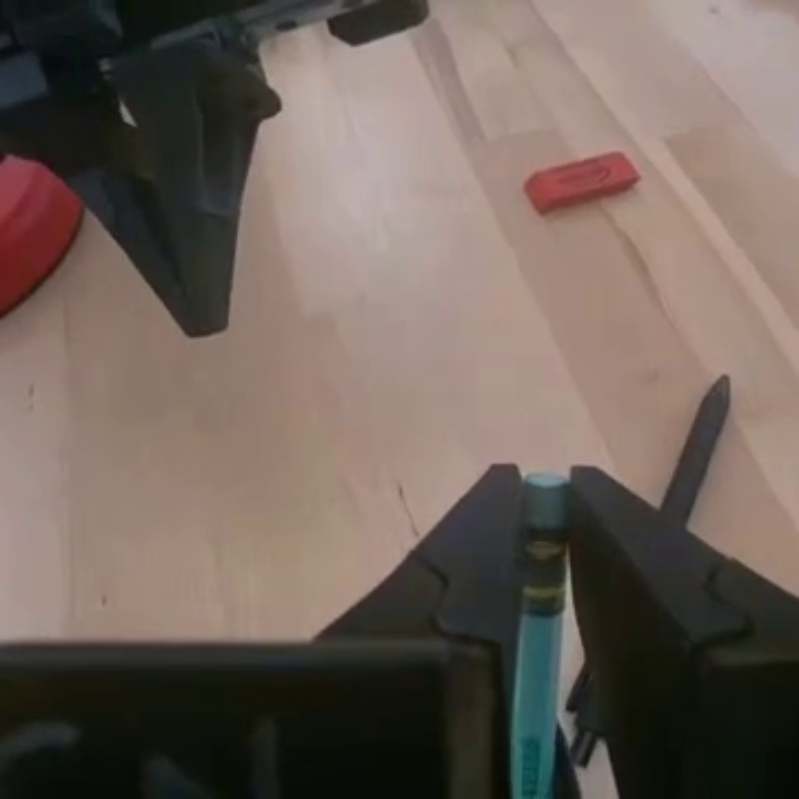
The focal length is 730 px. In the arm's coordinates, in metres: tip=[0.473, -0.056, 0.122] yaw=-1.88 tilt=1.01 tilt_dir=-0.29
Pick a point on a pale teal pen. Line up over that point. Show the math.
Pale teal pen: pixel (542, 582)
Going straight down, the gripper lands at: (526, 727)
Gap right in the picture ≈ 0.000 m
Gap up in the picture ≈ -0.009 m, ignoring height (the point only appears above the landing spot because of the viewpoint)
Picture right, in the arm's axes = (cos(yaw), sin(yaw)) = (cos(-1.88), sin(-1.88)) = (-0.304, -0.953)
Picture up, in the arm's axes = (-sin(yaw), cos(yaw)) = (0.953, -0.304)
Move = gap right × picture right + gap up × picture up = 0.000 × (-0.304, -0.953) + (-0.009) × (0.953, -0.304) = (-0.009, 0.003) m
Goal = tip + move = (0.473, -0.056) + (-0.009, 0.003) = (0.464, -0.053) m
Distance to move = √((-0.009)² + 0.003²) = 0.009 m
Lined up already (within 0.02 m)? 0.009 < 0.02, so yes
